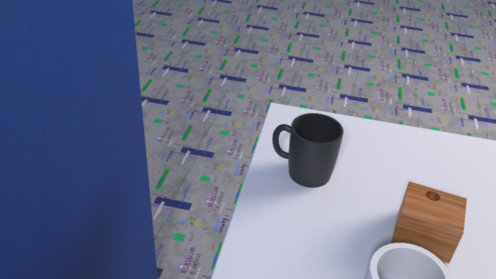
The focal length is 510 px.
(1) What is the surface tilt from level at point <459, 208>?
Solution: 0°
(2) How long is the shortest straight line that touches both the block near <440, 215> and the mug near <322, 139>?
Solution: 103 mm
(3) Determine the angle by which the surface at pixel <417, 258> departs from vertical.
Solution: 0°
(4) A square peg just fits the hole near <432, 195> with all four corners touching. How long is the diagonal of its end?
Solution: 18 mm
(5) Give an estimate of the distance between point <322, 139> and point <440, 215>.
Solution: 206 mm
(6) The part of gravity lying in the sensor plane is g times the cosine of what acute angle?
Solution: 38°
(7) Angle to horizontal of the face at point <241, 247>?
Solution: 0°
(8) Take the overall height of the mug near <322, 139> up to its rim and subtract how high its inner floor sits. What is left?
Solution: 80 mm
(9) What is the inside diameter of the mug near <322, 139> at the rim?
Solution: 67 mm
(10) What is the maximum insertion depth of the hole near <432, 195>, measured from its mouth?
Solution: 13 mm
